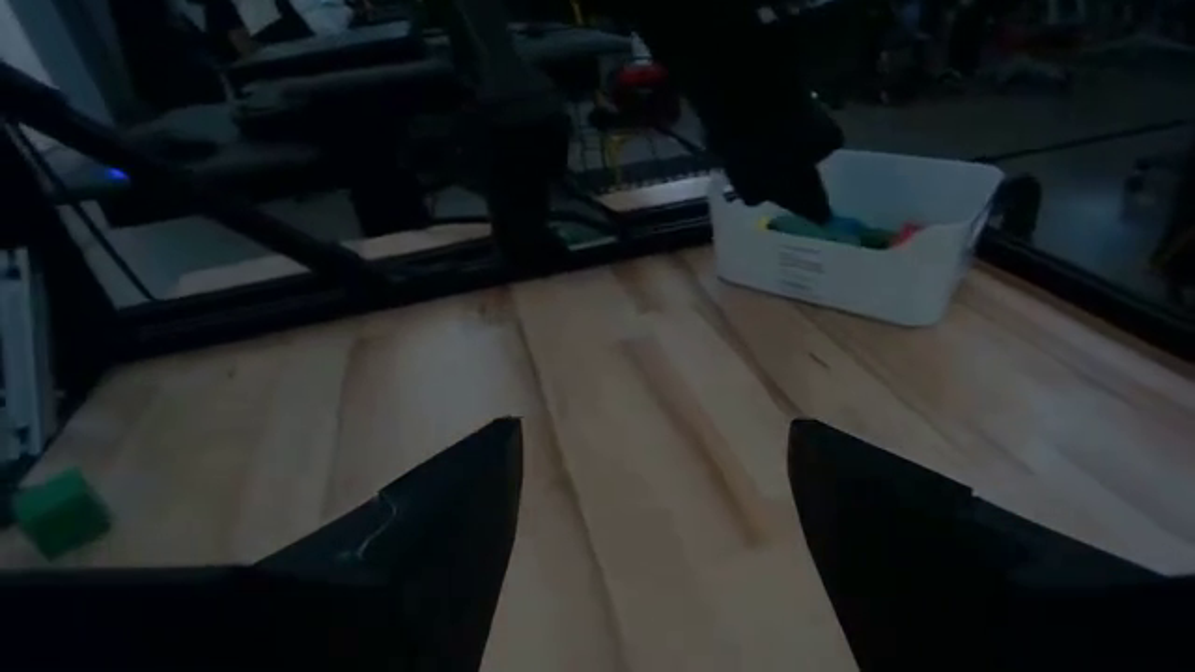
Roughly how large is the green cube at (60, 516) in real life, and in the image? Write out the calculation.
Actual size ≈ 4.0 cm
Edges: (45, 482), (75, 548)
Size in the image = √((75 - 45)² + (548 - 482)²) = 72 px
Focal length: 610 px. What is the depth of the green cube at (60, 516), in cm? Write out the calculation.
Distance = focal length · actual size / size in the image = 610 · 4.0 / 72 = 33.9 cm
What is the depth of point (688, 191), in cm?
68.4
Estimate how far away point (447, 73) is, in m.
0.766
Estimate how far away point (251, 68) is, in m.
0.820
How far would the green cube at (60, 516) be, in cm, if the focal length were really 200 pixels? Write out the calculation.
Distance = focal length · actual size / size in the image = 200 · 4.0 / 72 = 11.1 cm
